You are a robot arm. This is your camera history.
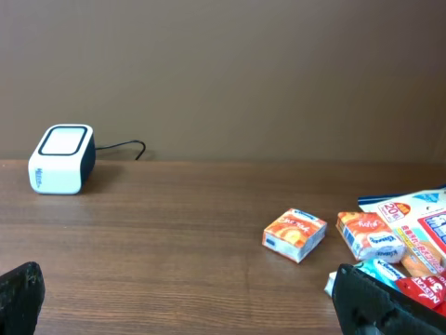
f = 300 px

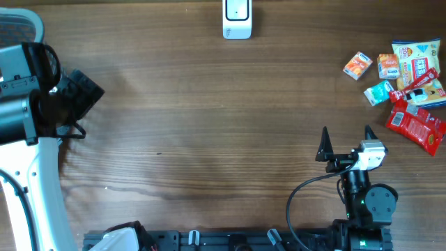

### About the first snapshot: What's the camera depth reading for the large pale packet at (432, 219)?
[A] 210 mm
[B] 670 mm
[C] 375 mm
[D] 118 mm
[C] 375 mm

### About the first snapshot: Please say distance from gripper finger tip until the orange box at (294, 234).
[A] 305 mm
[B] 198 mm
[A] 305 mm

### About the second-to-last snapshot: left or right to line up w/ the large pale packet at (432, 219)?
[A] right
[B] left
[A] right

